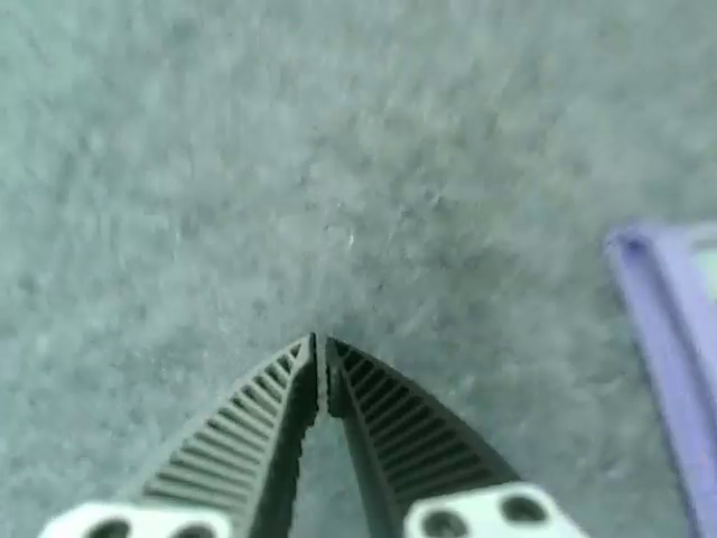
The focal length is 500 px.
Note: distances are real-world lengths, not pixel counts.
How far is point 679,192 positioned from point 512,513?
0.170m

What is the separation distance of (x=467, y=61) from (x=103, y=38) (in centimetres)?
12.9

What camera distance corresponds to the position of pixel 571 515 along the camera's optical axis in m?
0.155

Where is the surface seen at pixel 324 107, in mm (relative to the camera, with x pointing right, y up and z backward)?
(-12, 57, -177)

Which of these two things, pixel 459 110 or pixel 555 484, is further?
pixel 459 110

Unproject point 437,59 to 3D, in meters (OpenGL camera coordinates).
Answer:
(0.030, 0.079, -0.192)

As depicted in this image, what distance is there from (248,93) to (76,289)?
0.083 m

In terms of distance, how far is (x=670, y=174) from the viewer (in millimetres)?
197

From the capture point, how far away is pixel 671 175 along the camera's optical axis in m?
0.197

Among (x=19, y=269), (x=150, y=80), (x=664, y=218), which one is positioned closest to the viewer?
(x=19, y=269)

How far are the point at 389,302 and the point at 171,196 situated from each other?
0.076 metres

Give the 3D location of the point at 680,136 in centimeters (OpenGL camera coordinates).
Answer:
(12.9, 5.3, -20.3)

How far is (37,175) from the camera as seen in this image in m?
0.153

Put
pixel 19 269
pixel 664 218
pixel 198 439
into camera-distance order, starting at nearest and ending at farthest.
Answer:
pixel 198 439 < pixel 19 269 < pixel 664 218

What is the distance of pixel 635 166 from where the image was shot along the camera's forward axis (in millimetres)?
195

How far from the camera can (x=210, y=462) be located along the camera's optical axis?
87 mm

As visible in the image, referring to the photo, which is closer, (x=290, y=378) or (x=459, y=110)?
(x=290, y=378)

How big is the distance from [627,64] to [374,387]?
18.2 cm

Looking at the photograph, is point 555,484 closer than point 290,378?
No

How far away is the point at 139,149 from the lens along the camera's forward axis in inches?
6.33

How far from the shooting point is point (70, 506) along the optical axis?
0.131m

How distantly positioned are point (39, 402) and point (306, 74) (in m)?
0.132

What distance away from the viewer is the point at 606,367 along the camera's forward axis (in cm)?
17.0
